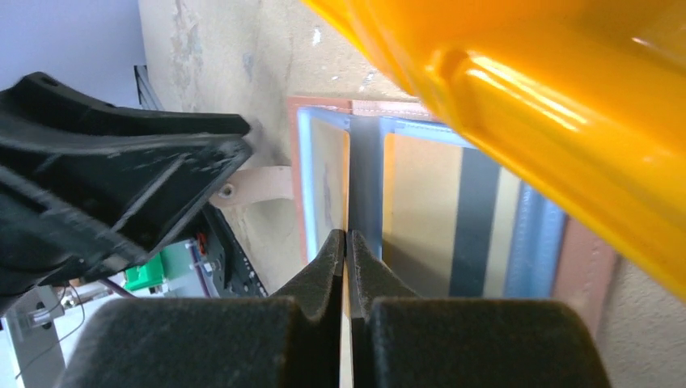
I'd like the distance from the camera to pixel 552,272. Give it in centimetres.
About 10.1cm.
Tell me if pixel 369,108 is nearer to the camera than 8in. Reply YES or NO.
YES
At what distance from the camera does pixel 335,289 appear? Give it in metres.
The camera is 0.083m from pixel 335,289.
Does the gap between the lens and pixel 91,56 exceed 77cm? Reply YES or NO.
NO
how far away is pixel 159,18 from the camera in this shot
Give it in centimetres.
Pixel 159,18 sits about 38.4cm away.
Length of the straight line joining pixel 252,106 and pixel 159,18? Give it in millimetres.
They're about 245mm apart.
